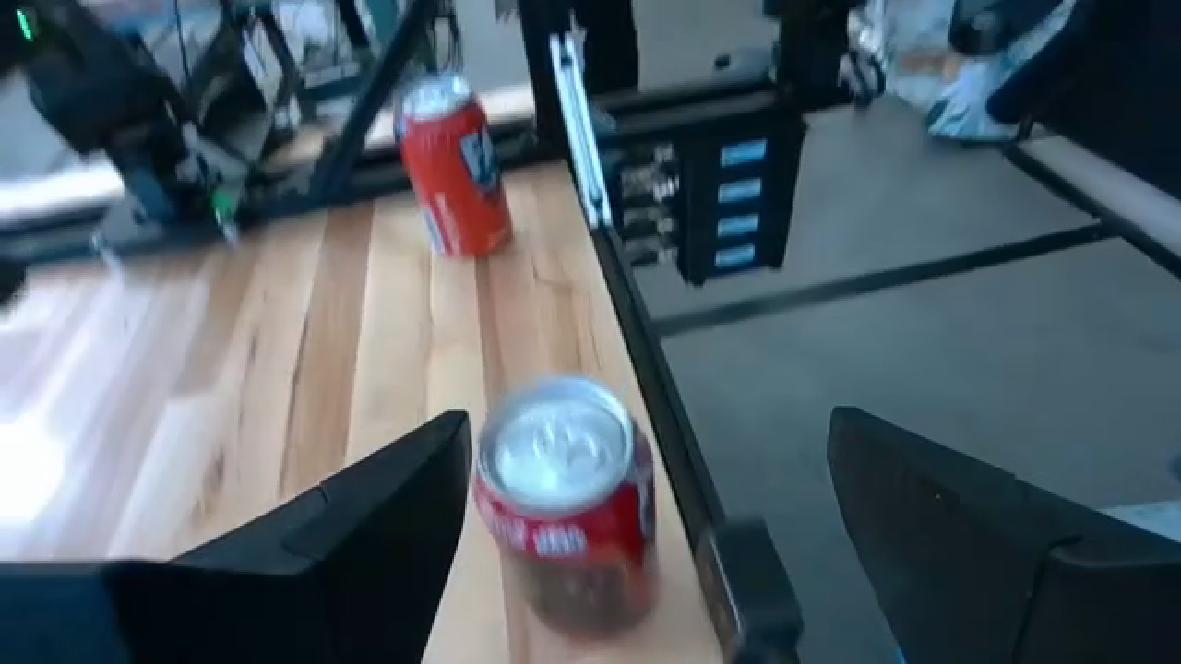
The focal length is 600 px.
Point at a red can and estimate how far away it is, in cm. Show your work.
Pixel: (449, 155)
Endpoints: (429, 79), (473, 254)
Size in the image = √((473 − 429)² + (254 − 79)²) = 180 px
Actual size ≈ 12.9 cm
Distance = focal length × actual size ÷ size in the image = 600 × 12.9 ÷ 180 = 43.0 cm
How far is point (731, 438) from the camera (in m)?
1.33
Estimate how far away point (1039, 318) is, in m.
1.48
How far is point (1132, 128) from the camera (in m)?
1.70
